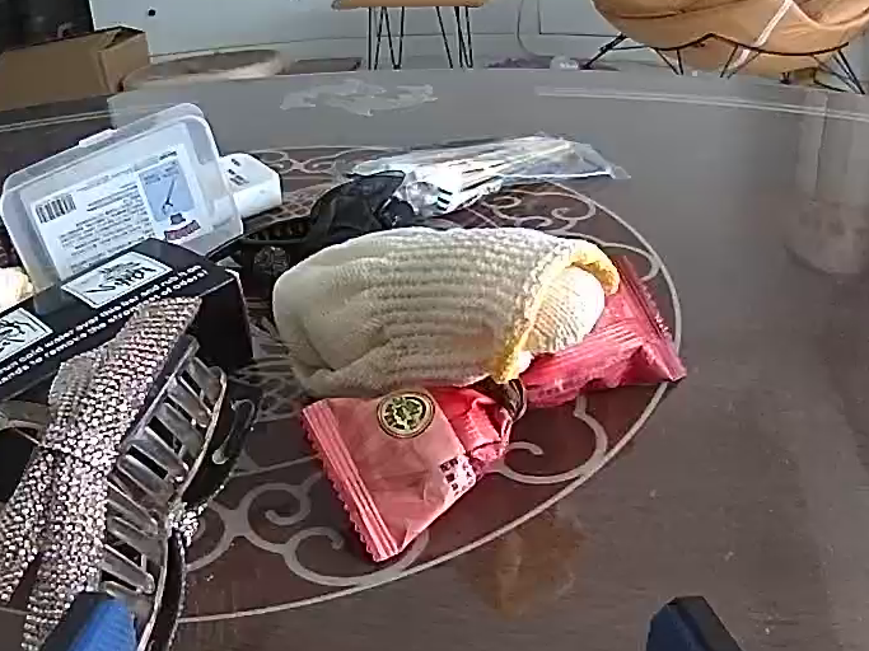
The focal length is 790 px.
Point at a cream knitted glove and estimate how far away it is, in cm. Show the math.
Pixel: (382, 312)
Edge pixels: (438, 229), (455, 385)
Size in pixels = sqrt((455 - 438)^2 + (385 - 229)^2) = 157 px
Actual size ≈ 4.2 cm
Depth = focal length * actual size / size in pixels = 790 * 4.2 / 157 = 21.1 cm
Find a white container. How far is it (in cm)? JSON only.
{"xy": [149, 179], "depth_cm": 28.8}
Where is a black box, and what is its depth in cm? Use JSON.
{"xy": [6, 357], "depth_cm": 21.9}
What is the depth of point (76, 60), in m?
2.623
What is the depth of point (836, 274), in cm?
28.9
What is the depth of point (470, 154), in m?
0.354
